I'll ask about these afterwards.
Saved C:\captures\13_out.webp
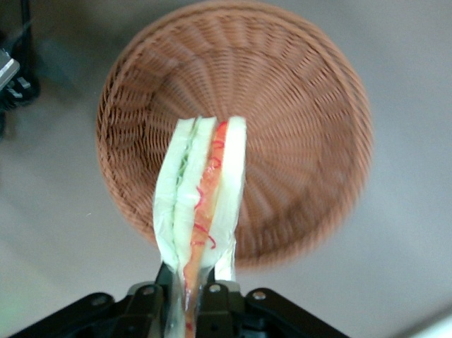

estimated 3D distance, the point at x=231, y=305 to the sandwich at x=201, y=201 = 2.1in
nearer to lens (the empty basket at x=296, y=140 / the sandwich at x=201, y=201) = the sandwich
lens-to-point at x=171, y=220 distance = 5.4in
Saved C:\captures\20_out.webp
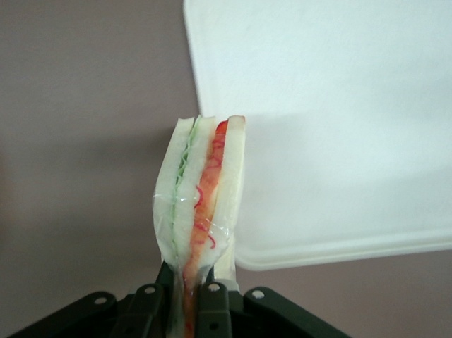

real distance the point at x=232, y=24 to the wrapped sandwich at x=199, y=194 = 6.1in
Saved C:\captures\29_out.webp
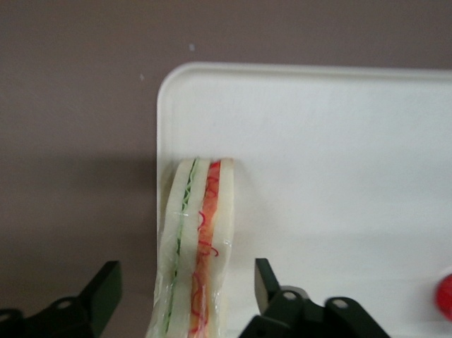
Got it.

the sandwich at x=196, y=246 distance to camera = 7.3in
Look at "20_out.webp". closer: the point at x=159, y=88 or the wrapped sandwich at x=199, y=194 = the wrapped sandwich at x=199, y=194
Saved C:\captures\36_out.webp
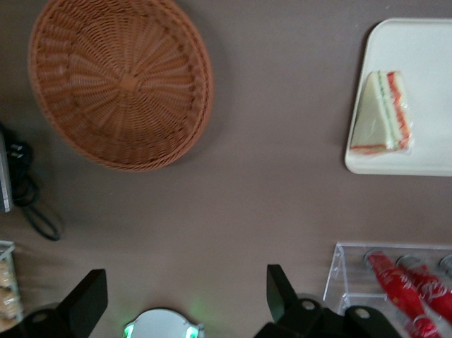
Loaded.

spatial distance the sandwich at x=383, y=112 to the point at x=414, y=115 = 4.1in
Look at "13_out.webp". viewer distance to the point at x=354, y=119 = 10.8in
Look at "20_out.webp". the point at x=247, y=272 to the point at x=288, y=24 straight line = 9.0in
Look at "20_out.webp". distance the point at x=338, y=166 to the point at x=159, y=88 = 6.9in
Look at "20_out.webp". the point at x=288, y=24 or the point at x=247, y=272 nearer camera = the point at x=288, y=24
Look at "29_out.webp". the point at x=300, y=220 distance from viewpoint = 9.8in
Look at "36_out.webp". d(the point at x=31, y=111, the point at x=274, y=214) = 20.2in
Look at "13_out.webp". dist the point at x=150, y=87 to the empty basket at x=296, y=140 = 7.1in
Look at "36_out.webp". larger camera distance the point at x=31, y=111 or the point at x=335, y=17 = the point at x=31, y=111
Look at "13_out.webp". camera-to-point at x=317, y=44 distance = 10.0in
